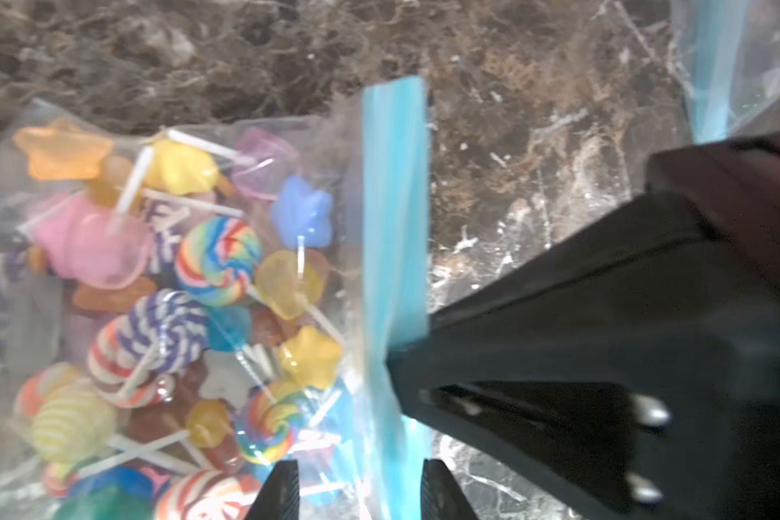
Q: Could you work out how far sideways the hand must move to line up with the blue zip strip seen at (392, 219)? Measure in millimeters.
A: right 8 mm
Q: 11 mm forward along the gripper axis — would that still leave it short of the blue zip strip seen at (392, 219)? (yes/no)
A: yes
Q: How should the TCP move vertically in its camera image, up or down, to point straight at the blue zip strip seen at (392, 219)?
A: up
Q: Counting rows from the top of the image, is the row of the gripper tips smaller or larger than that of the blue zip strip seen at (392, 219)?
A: larger
